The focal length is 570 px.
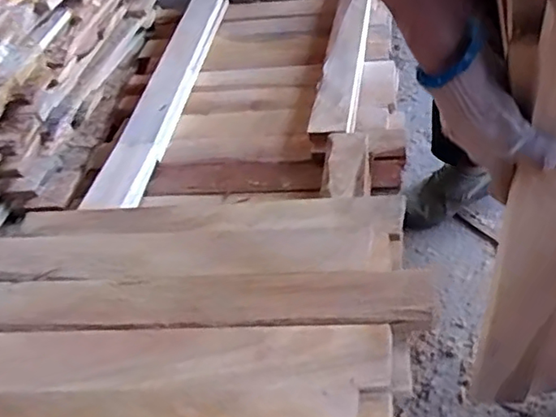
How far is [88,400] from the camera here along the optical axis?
647 millimetres

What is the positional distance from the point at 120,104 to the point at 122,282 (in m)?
0.516

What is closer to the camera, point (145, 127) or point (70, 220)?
point (70, 220)

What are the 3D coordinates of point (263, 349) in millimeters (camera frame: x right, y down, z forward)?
(-7, 137, 634)

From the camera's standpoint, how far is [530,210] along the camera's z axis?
1.486 ft

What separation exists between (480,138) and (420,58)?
0.078 metres

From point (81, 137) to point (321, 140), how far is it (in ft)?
1.558

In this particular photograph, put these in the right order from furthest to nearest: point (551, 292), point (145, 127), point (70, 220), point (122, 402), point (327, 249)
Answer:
point (145, 127) > point (70, 220) > point (327, 249) > point (122, 402) > point (551, 292)

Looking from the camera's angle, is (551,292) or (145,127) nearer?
(551,292)

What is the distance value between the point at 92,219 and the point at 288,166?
0.280 metres

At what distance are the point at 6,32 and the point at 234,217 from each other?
1.416 feet

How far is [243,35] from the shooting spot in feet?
4.035

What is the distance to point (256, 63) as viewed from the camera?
115.2 centimetres

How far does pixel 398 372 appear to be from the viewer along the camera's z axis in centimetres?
59.4

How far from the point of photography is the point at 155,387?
2.075 ft

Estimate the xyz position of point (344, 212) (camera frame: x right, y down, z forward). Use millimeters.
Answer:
(91, 2, 748)

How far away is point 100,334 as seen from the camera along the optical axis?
700mm

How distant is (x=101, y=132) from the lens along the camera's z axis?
3.685ft

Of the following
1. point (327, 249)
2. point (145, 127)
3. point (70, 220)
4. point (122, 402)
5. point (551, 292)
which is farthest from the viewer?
point (145, 127)

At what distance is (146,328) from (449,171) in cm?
56.2

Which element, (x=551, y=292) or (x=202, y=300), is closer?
(x=551, y=292)

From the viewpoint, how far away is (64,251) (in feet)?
2.611

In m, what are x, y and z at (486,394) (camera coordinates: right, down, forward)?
(0.241, 0.206, 0.660)
